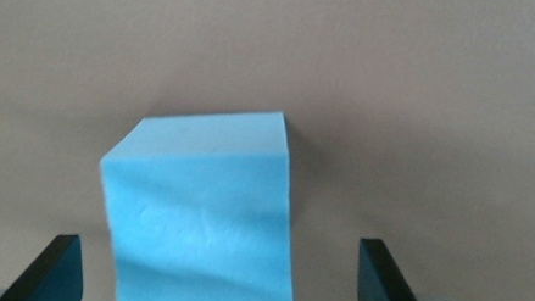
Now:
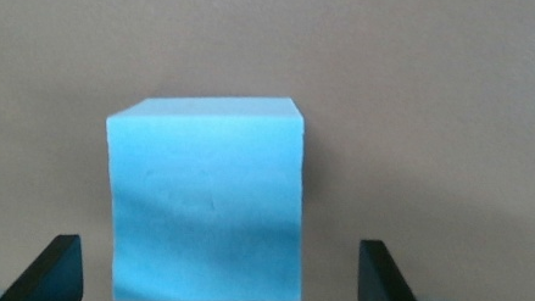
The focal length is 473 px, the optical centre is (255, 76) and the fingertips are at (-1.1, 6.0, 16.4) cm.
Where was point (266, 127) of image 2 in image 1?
[253, 162]
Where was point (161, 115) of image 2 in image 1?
[153, 152]
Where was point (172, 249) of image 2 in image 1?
[169, 278]
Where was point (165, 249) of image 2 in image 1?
[162, 278]
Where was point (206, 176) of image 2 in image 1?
[197, 210]
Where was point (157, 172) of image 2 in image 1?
[152, 207]
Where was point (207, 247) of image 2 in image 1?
[202, 275]
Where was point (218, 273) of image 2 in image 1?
[213, 298]
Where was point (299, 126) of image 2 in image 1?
[285, 160]
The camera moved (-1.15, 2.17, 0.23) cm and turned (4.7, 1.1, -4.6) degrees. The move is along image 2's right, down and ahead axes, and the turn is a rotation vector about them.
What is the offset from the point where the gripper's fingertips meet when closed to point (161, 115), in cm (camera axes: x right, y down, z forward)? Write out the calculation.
Match in image 1: (153, 152)
Lens distortion: small
Corrected for the turn = (153, 152) rotated by (-4.7, -1.1, 4.6) degrees = (134, 184)
Parallax in y = 184 - 115 = 69 px
Pixels from centre = 184 - 76 = 108 px
Depth = (focal length * move down - pixels from centre * move ahead) / parallax = (473 * 2.17 - 108 * 0.23) / 69 = (1026.41 - 24.84) / 69 = 1001.57 / 69 = 14.5 cm
Right of the camera = (x - centre x) * depth / focal length = (161 - 255) * 14.5 / 473 = -2.9 cm
Down from the camera = (y - centre y) * depth / focal length = (115 - 76) * 14.5 / 473 = 1.2 cm
Offset = (right, down, depth) - fingertips = (-2.9, 1.2, 14.5) - (-1.1, 6.0, 16.4) = (-1.8, -4.8, -1.9) cm
Is that point where the fingertips would close? no
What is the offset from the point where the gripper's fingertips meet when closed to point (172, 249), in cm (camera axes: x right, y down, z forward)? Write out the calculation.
Match in image 1: (169, 278)
Lens distortion: small
Corrected for the turn = (169, 278) rotated by (-4.7, -1.1, 4.6) degrees = (138, 318)
Parallax in y = 318 - 249 = 69 px
Pixels from centre = 318 - 76 = 242 px
Depth = (focal length * move down - pixels from centre * move ahead) / parallax = (473 * 2.17 - 242 * 0.23) / 69 = (1026.41 - 55.66) / 69 = 970.75 / 69 = 14.1 cm
Right of the camera = (x - centre x) * depth / focal length = (172 - 255) * 14.1 / 473 = -2.5 cm
Down from the camera = (y - centre y) * depth / focal length = (249 - 76) * 14.1 / 473 = 5.2 cm
Offset = (right, down, depth) - fingertips = (-2.5, 5.2, 14.1) - (-1.1, 6.0, 16.4) = (-1.4, -0.8, -2.3) cm
Is that point where the fingertips would close? maybe
